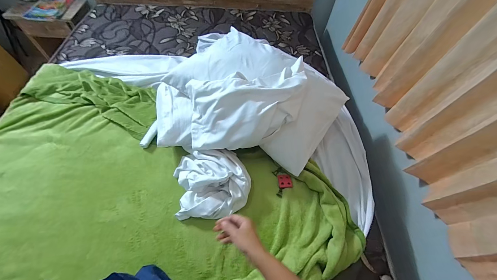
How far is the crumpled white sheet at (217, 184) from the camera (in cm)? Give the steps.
Opposite edges: (173, 176), (250, 176)
Physical size ≈ 27.8 cm
Size in the image = 250 - 173 = 77 px
Focal length ≈ 210 px
Depth = focal length × physical size / size in the image = 210 × 27.8 / 77 = 75.8 cm
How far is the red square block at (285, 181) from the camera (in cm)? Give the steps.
Opposite edges: (278, 181), (292, 181)
Physical size ≈ 5.5 cm
Size in the image = 292 - 278 = 14 px
Depth = focal length × physical size / size in the image = 210 × 5.5 / 14 = 82.5 cm
